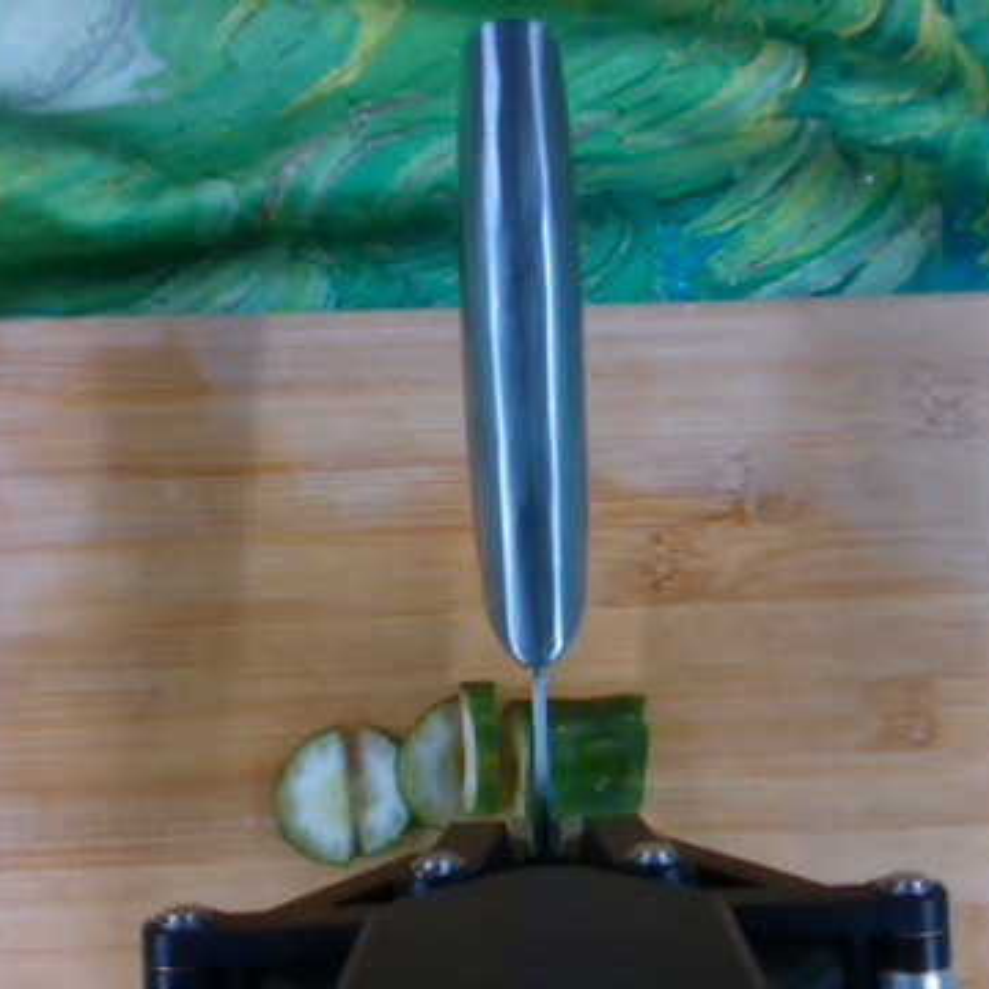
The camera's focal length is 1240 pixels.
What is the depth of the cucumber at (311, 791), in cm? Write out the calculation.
Real size: about 3.0 cm
Endpoints: (306, 740), (319, 860)
Apparent size = sqrt((319 - 306)^2 + (860 - 740)^2) = 121 px
Depth = focal length * real size / apparent size = 1240 * 3.0 / 121 = 30.7 cm
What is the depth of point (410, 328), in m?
0.316
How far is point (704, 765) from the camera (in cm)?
32.0
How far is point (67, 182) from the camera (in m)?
0.301
